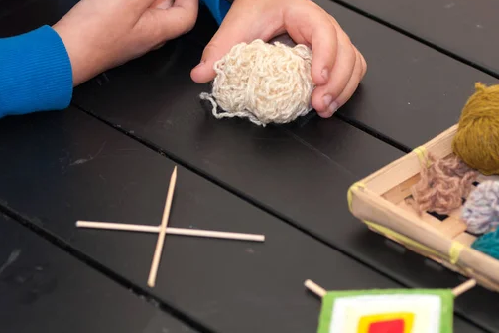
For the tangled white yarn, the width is 7.8 centimetres.
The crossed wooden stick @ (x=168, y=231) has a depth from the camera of 87.2 centimetres.
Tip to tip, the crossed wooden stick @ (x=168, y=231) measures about 12.1 centimetres.
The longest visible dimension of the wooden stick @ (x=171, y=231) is 12.1 centimetres.
